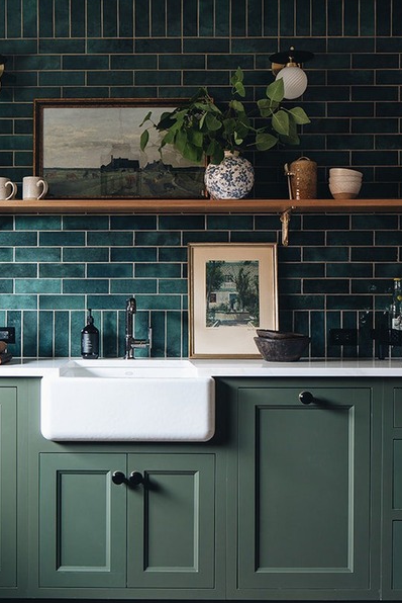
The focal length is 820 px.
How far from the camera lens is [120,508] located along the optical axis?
288cm

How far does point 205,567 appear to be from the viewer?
9.57ft

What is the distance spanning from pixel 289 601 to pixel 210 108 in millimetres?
1873

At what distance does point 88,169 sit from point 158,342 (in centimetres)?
80

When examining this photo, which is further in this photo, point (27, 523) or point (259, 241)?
point (259, 241)

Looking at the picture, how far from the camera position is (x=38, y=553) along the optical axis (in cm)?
287

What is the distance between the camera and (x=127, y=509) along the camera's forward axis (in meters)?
2.88

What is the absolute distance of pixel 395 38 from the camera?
359 cm

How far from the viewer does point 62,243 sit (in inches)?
137

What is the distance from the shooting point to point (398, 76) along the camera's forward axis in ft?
11.8

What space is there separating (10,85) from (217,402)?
5.40ft

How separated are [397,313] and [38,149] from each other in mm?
1666

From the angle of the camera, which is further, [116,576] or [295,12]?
[295,12]

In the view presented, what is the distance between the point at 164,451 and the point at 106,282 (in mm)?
900

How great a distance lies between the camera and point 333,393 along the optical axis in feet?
9.65

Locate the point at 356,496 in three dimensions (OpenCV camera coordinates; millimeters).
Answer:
(540, 682, 2957)

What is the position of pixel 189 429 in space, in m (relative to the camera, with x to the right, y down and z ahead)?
(-0.04, 0.44, 2.83)

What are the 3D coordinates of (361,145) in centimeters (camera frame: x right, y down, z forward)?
(68, -67, 358)

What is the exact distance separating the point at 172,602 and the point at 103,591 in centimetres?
28

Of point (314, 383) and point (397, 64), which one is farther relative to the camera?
point (397, 64)

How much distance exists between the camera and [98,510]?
2.89m
